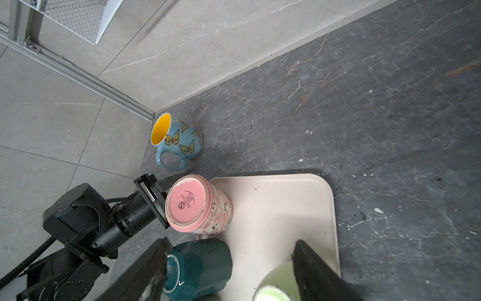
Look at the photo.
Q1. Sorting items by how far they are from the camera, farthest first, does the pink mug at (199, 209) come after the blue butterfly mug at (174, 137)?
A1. yes

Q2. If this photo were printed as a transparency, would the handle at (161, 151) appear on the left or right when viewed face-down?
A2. right

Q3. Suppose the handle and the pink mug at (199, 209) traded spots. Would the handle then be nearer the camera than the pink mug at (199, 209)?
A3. yes

